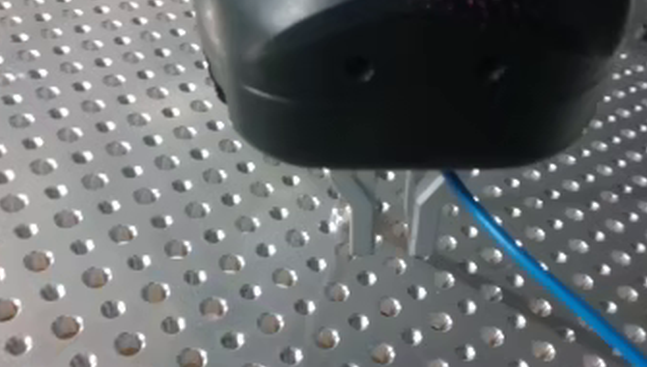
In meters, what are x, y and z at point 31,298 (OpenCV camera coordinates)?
(-0.093, 0.037, 0.191)

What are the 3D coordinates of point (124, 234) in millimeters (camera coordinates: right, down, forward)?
(-73, 19, 218)

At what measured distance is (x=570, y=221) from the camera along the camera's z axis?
0.875 feet

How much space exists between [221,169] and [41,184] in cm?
6.7

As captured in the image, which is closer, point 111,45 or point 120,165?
point 120,165

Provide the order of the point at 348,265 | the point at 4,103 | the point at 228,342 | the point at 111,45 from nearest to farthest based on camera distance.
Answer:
the point at 228,342
the point at 348,265
the point at 4,103
the point at 111,45

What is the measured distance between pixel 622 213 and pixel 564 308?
2.99 inches

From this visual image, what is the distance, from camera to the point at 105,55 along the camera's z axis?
28.4 centimetres

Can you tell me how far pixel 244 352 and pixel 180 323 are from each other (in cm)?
2.3

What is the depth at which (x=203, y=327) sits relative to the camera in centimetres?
19.5

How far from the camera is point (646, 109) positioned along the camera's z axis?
348 mm

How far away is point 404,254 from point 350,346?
5.0 centimetres

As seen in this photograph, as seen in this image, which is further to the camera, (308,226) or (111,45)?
(111,45)

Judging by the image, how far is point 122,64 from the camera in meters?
0.282

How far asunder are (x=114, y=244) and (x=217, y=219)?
3.8 centimetres

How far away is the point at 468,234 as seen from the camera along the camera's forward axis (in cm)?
25.3

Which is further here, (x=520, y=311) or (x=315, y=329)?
(x=520, y=311)

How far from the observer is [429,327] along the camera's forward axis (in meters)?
0.212

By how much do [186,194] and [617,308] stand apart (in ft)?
0.594

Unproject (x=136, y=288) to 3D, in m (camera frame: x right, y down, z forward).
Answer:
(-0.063, 0.036, 0.201)

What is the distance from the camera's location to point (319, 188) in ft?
0.821

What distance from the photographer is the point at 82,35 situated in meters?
0.291

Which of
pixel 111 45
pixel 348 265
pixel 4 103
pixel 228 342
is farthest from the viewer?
pixel 111 45
